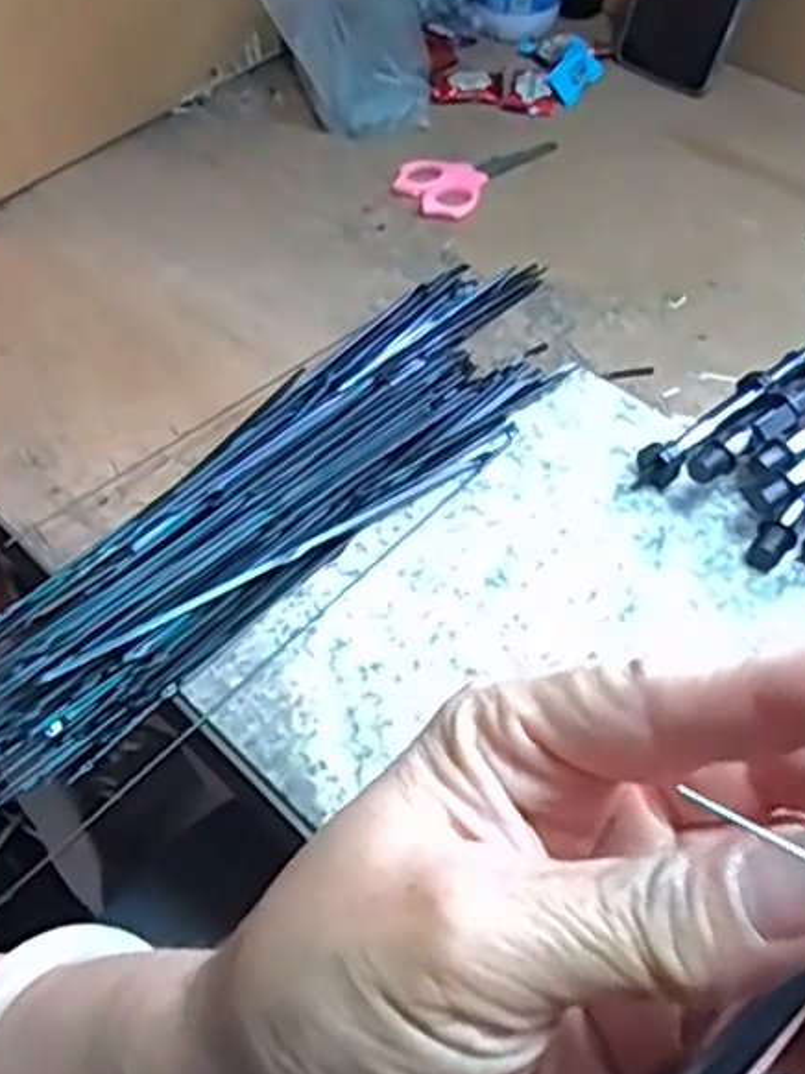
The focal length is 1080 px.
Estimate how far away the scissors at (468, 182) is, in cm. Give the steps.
Opposite edges: (397, 171), (555, 150)
Actual size parallel to the image plane ≈ 10.1 cm
Apparent size = √((555 − 397)² + (171 − 150)²) = 159 px
Distance = focal length × actual size / apparent size = 1080 × 10.1 / 159 = 68.6 cm
